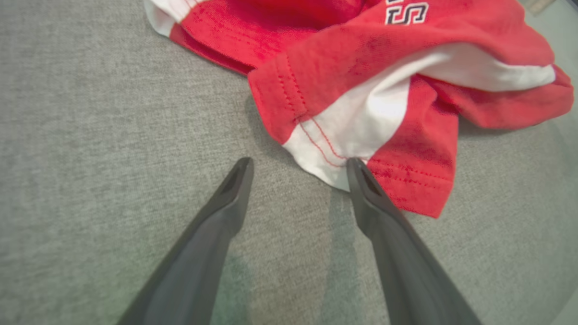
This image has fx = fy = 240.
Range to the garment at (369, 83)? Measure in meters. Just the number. 0.091
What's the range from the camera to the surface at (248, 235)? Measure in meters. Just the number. 0.094
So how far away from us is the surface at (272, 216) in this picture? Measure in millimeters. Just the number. 99
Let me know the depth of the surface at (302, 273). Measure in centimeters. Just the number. 9.7
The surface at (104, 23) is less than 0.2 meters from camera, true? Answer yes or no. Yes
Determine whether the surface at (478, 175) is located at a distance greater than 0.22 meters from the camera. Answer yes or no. No
